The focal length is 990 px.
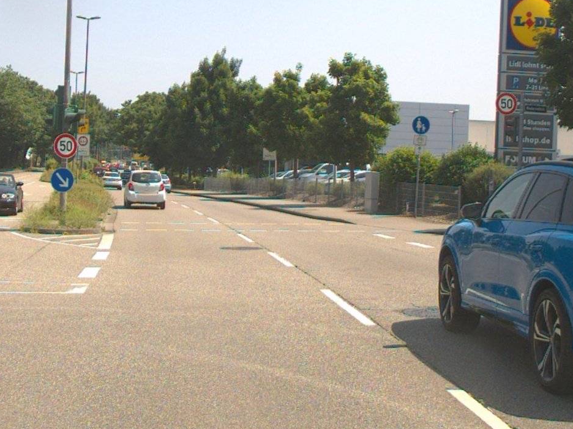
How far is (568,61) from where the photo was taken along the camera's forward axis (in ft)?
90.0

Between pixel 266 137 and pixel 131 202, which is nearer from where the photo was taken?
pixel 131 202

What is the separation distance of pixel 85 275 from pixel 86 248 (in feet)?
16.1

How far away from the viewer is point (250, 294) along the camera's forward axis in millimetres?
12092

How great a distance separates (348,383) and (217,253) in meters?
11.2

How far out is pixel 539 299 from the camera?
7555 millimetres

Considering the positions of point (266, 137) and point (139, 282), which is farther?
point (266, 137)

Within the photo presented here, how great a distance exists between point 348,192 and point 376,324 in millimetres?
36965

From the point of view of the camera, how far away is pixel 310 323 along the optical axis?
999 cm

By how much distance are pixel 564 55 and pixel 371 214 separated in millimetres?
9457

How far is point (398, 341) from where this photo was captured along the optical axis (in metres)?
9.03

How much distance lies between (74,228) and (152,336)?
15240 millimetres

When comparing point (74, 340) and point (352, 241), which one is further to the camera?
point (352, 241)

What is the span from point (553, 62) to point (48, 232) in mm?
14286

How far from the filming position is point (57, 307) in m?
10.8

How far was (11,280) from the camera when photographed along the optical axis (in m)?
13.2

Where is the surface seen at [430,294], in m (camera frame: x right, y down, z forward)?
(1.75, 0.93, 12.39)

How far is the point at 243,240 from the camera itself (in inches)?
853

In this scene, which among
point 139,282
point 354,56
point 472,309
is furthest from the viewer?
point 354,56

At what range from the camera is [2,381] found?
7.11m

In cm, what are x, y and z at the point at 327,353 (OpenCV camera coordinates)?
(33, 109, 825)

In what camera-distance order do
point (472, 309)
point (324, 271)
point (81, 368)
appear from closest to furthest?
point (81, 368) < point (472, 309) < point (324, 271)

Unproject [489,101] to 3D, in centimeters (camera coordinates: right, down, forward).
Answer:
(551, -297, 2742)
